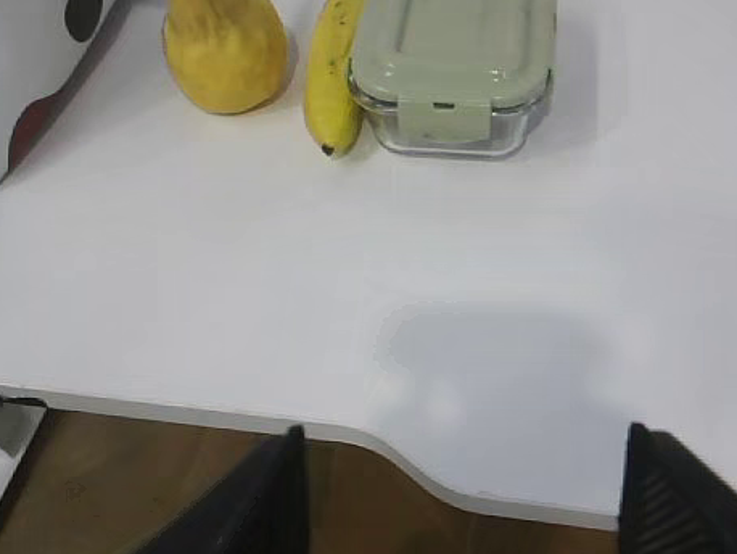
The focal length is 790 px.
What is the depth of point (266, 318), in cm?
38.6
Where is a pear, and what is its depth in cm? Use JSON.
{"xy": [226, 37], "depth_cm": 44.5}
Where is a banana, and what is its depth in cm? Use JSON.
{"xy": [332, 113], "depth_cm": 43.5}
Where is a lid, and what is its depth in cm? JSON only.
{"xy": [454, 34], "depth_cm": 42.0}
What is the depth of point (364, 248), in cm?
41.3
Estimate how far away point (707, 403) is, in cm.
36.5
